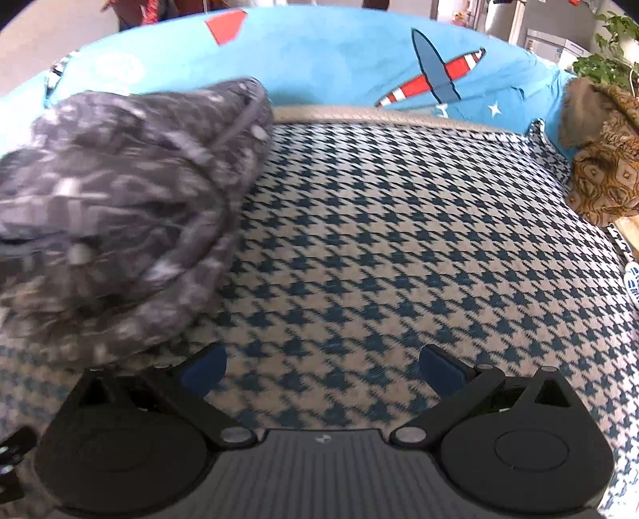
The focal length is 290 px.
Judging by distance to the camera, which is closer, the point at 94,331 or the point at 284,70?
the point at 94,331

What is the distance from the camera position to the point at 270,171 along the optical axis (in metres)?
0.28

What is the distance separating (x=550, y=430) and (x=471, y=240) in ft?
0.70

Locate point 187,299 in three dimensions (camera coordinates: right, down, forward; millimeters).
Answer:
(-72, 12, 148)

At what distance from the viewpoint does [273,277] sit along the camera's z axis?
0.21 metres

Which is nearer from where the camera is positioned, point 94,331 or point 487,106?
point 94,331

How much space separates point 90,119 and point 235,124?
0.394 feet

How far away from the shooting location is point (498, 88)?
0.34 meters

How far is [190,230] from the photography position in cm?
13.9

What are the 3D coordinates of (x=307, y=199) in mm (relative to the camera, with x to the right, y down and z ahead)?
(-13, -68, 257)

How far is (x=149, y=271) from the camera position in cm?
15.0

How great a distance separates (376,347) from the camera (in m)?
0.18

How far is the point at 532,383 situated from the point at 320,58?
0.42 meters

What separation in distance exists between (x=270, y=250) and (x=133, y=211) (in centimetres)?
12.1

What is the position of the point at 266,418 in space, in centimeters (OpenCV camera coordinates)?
(-3.1, 7.8, 15.0)

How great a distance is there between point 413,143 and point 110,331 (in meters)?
0.36

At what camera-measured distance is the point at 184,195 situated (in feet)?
0.39

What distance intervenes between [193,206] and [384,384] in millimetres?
140

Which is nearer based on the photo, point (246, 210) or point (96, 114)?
point (96, 114)

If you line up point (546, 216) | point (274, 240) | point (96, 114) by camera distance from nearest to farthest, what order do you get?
point (96, 114) → point (274, 240) → point (546, 216)

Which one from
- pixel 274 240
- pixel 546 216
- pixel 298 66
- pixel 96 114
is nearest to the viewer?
pixel 96 114

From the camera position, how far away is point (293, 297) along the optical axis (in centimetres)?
20.0

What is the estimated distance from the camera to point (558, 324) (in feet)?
0.60
